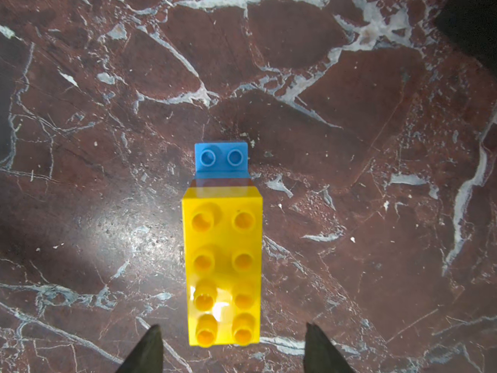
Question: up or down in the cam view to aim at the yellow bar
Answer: up

